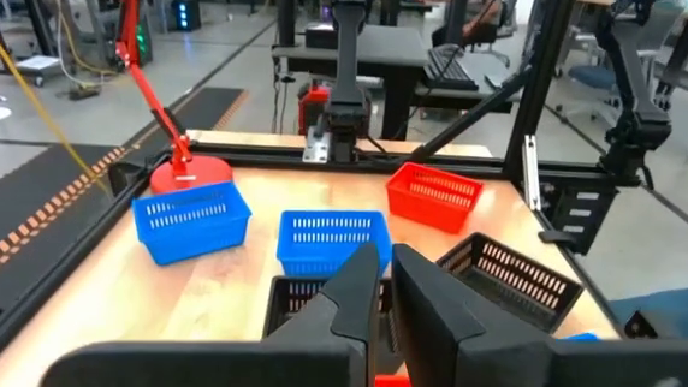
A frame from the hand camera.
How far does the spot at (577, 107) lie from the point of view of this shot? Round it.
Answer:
379cm.
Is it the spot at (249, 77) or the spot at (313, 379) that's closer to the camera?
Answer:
The spot at (313, 379).
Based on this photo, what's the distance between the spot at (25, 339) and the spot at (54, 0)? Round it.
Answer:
462cm.
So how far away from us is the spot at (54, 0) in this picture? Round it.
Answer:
379cm.
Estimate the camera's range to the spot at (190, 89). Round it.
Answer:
377cm.
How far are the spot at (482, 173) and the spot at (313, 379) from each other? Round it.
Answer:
84cm.
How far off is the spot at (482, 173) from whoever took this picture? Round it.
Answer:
82cm.
